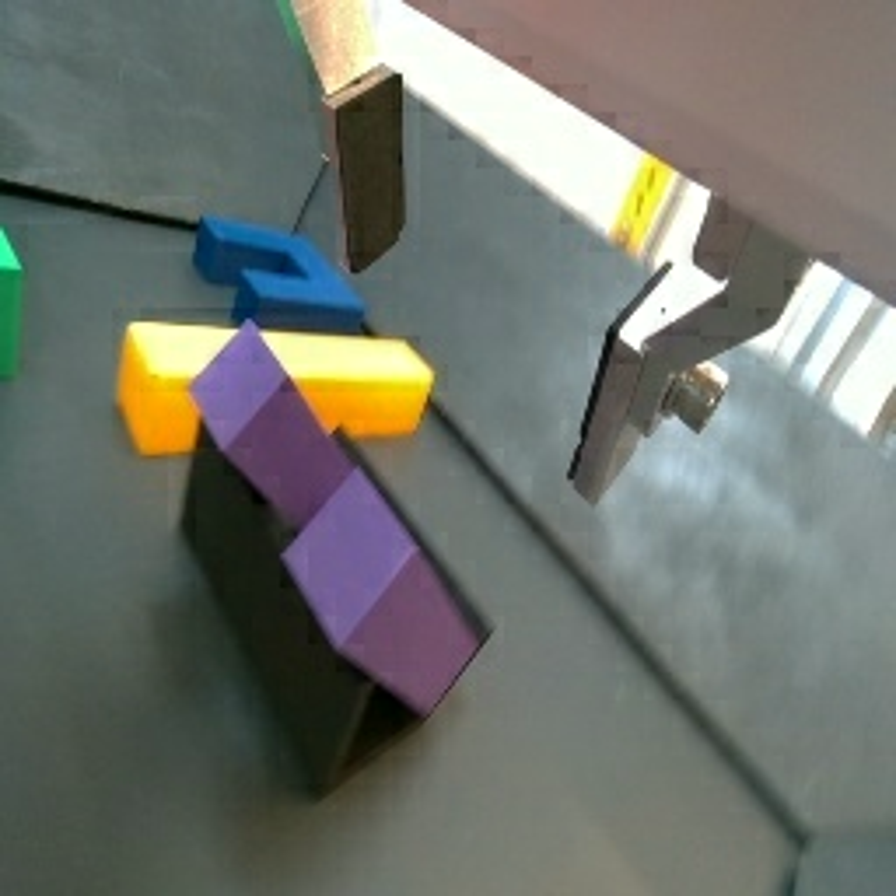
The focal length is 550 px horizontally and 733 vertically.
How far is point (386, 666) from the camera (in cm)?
18.0
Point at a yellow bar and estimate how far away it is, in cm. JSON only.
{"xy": [351, 383], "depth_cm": 35.0}
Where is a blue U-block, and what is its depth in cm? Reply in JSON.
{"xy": [323, 295], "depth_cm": 43.4}
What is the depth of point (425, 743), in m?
0.23
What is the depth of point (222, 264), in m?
0.43
